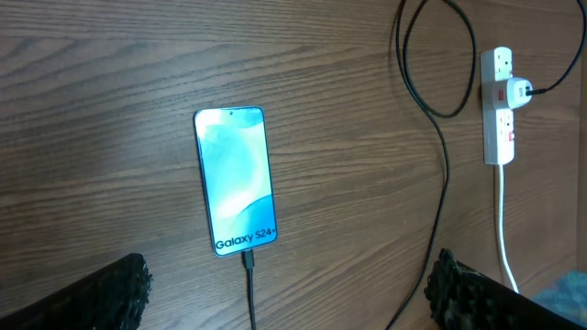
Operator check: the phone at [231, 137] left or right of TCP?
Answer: left
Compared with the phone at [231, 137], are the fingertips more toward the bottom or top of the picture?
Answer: bottom
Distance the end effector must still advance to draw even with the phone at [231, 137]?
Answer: 22.8 cm
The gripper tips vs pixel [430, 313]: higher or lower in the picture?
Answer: higher
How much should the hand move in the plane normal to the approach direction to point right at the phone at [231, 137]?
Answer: left 6.6 cm, then down 4.0 cm
